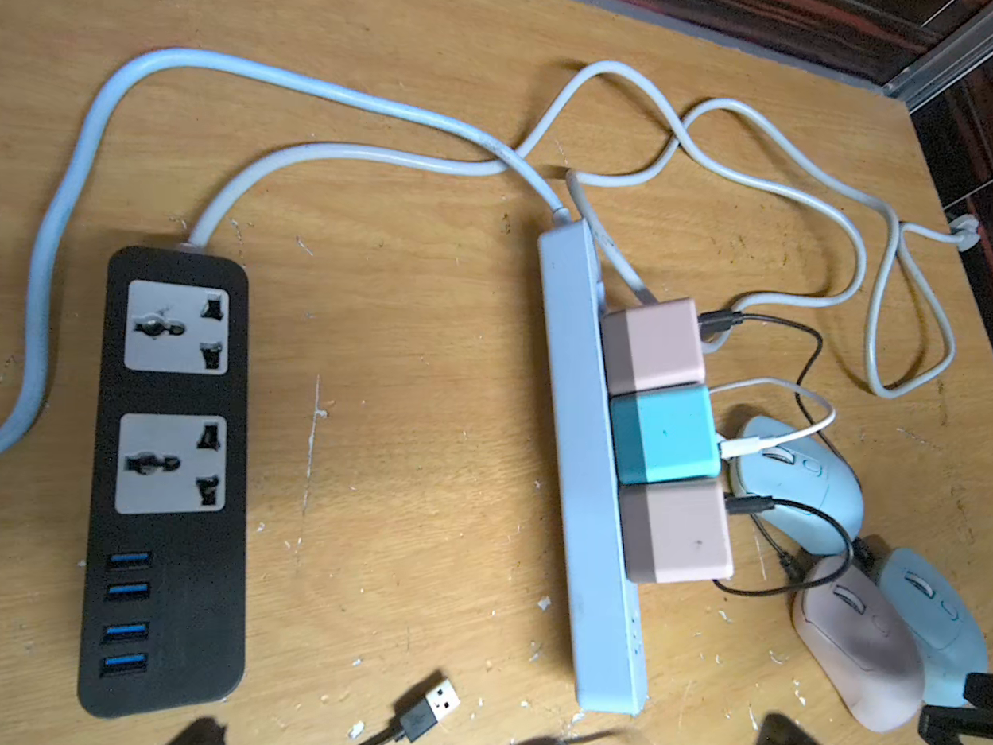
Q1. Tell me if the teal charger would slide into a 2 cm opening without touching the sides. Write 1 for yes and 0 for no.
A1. 0

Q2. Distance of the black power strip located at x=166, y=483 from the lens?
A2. 18 cm

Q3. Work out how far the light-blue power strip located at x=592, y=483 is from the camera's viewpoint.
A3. 24 cm

